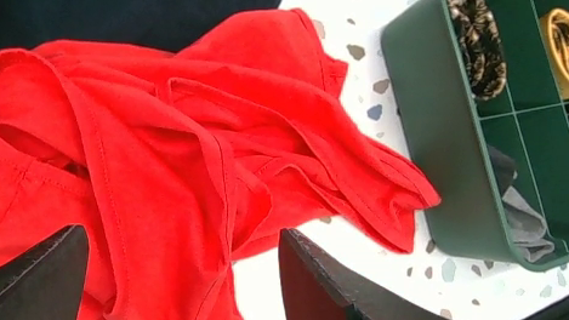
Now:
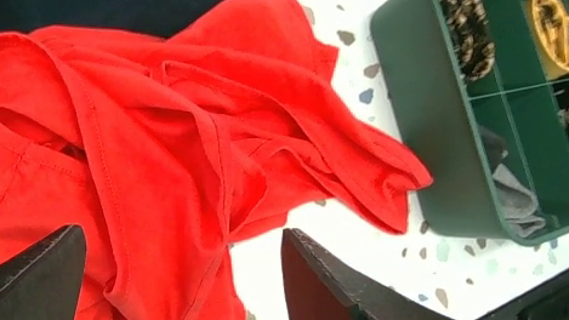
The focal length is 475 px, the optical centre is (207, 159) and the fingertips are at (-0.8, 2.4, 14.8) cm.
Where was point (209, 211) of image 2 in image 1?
[211, 232]
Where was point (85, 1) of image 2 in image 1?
[93, 15]
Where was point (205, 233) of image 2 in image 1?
[207, 254]
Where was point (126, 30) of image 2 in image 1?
[134, 45]
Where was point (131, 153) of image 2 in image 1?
[134, 171]
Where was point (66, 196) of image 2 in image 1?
[67, 214]
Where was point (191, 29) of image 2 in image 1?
[198, 44]
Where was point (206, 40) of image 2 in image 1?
[214, 56]
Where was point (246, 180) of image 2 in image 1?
[251, 198]
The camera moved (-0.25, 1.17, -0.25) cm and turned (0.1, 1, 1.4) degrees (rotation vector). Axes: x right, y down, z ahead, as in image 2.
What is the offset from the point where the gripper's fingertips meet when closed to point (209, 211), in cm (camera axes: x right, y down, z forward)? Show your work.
Match in image 1: (211, 232)
Lens distortion: small
Without the rotation = (211, 232) rotated by (-0.1, -1, -1.4) degrees = (205, 233)
Disparity in y = 233 - 211 = 22 px
Pixels from centre = 233 - 159 = 74 px
Depth = (focal length · move down - pixels from centre · move ahead) / disparity = (475 · 1.17 - 74 · (-0.25)) / 22 = (555.75 - (-18.5)) / 22 = 574.25 / 22 = 26.1 cm
Right of the camera = (x - centre x) · depth / focal length = (209 - 207) · 26.1 / 475 = 0.1 cm
Down from the camera = (y - centre y) · depth / focal length = (211 - 159) · 26.1 / 475 = 2.9 cm
From the fingertips = (right, down, depth) - fingertips = (0.1, 2.9, 26.1) - (-0.8, 2.4, 14.8) = (0.9, 0.5, 11.3) cm
Would closing now pinch that exact spot? no
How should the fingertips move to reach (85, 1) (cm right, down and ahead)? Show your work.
Match in image 1: (93, 15)
Lens distortion: small
Without the rotation = (93, 15) rotated by (-0.1, -1, -1.4) degrees = (81, 18)
Disparity in y = 18 - 1 = 17 px
Pixels from centre = 18 - 159 = -141 px
Depth = (focal length · move down - pixels from centre · move ahead) / disparity = (475 · 1.17 - (-141) · (-0.25)) / 17 = (555.75 - 35.25) / 17 = 520.5 / 17 = 30.6 cm
Right of the camera = (x - centre x) · depth / focal length = (85 - 207) · 30.6 / 475 = -7.9 cm
Down from the camera = (y - centre y) · depth / focal length = (1 - 159) · 30.6 / 475 = -10.2 cm
From the fingertips = (right, down, depth) - fingertips = (-7.9, -10.2, 30.6) - (-0.8, 2.4, 14.8) = (-7.1, -12.6, 15.8) cm
Would closing now pinch that exact spot? no
